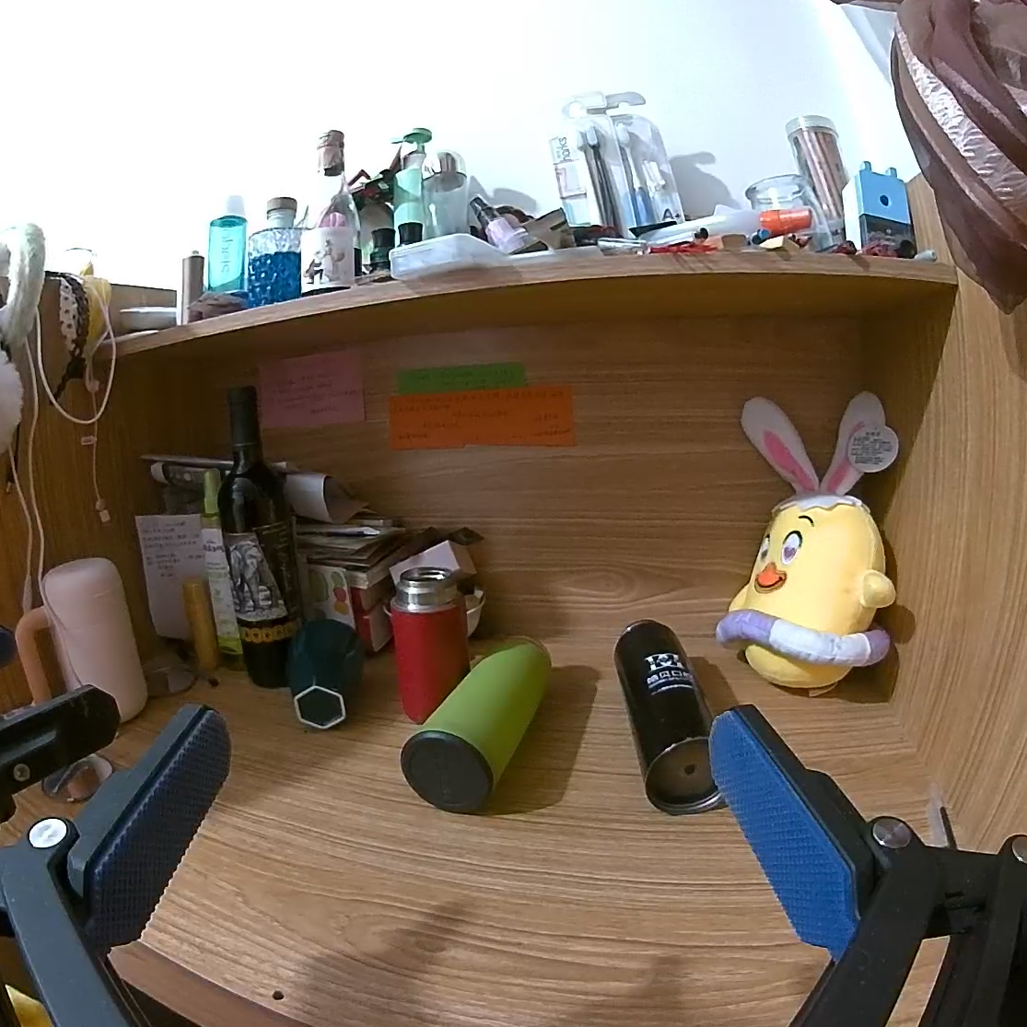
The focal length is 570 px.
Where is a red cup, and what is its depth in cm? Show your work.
Pixel: (430, 624)
Endpoints: (395, 647), (466, 639)
Apparent span = √((466 - 395)² + (647 - 639)²) = 71 px
Physical span ≈ 5.7 cm
Depth = focal length · physical span / apparent span = 570 · 5.7 / 71 = 45.8 cm
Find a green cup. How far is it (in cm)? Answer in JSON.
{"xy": [456, 761], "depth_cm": 34.1}
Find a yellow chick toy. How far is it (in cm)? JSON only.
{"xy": [813, 590], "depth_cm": 40.2}
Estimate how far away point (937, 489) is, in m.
0.33
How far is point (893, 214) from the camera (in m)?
0.29
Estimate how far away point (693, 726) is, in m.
0.33
